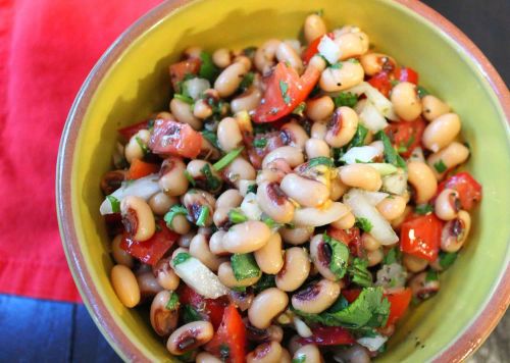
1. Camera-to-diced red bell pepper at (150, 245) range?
207 mm
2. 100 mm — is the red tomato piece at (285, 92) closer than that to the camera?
no
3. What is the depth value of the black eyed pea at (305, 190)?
194 mm
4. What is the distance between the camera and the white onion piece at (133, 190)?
213 mm
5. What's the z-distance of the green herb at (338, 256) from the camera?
195 mm
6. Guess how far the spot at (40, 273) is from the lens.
237 mm
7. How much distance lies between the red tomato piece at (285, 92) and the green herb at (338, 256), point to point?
44 mm
